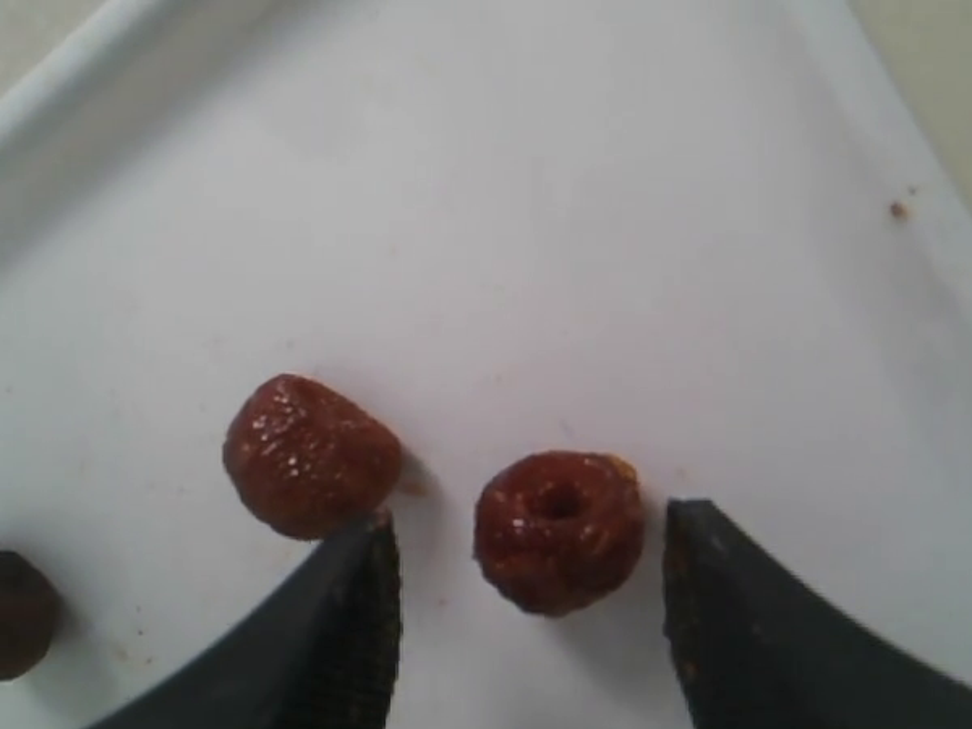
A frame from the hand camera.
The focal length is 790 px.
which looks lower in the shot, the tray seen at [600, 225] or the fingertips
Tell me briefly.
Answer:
The fingertips are lower in the shot.
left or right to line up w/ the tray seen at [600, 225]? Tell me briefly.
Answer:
It's right for the tray.
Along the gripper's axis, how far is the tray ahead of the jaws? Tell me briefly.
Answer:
It's 2.9 centimeters.
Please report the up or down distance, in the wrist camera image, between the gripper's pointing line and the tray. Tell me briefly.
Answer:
Target offset 4.5 centimeters up.
